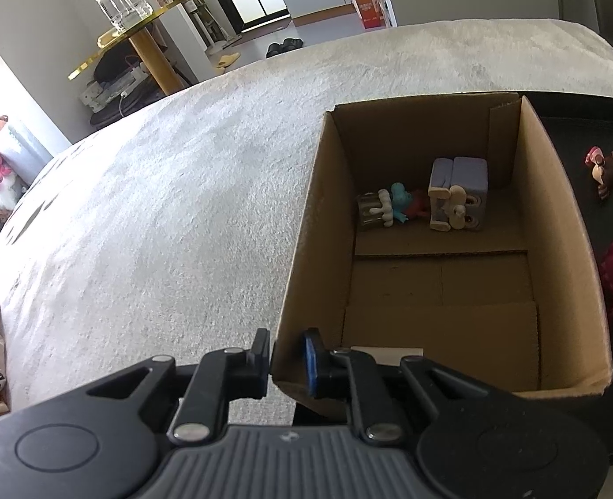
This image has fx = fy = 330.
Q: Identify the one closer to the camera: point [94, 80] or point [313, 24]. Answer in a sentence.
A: Point [94, 80] is closer.
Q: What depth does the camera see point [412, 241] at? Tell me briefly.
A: Somewhere near 9.2 inches.
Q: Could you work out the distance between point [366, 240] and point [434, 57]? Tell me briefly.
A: Close to 15.1 inches.
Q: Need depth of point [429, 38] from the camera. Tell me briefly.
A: Roughly 18.6 inches from the viewpoint.
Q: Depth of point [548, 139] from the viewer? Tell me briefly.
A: Estimated at 5.5 inches.
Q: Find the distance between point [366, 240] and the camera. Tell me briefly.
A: Somewhere near 9.7 inches.
